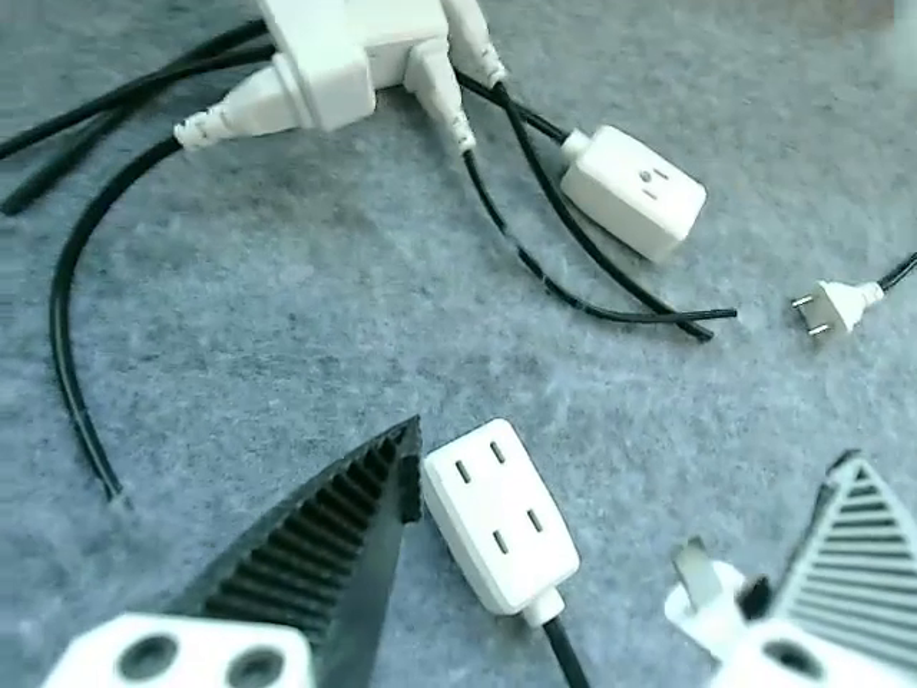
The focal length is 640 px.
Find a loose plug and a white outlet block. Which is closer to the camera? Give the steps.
Loose plug: at (830, 304), depth ≈ 25.4 cm
White outlet block: at (502, 513), depth ≈ 18.3 cm
Compare the depths: 18.3 < 25.4
Closer to the camera: white outlet block
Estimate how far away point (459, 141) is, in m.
0.23
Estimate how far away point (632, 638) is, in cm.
19.9
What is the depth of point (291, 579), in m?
0.09
